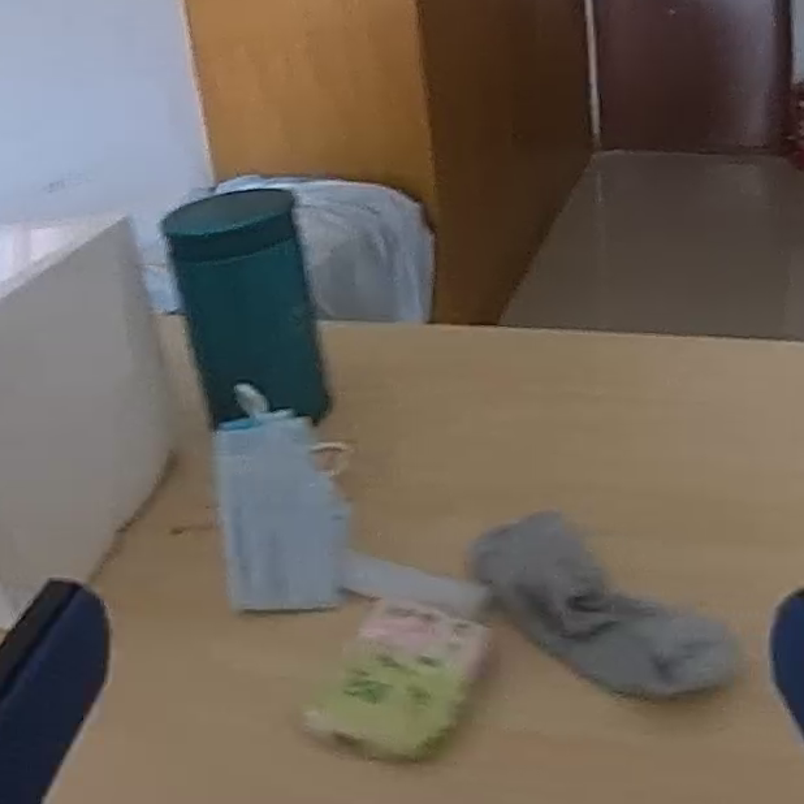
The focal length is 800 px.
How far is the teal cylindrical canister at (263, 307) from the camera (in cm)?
48.6
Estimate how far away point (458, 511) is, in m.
0.41
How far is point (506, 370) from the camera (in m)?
0.54
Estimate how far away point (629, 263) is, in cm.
266.0
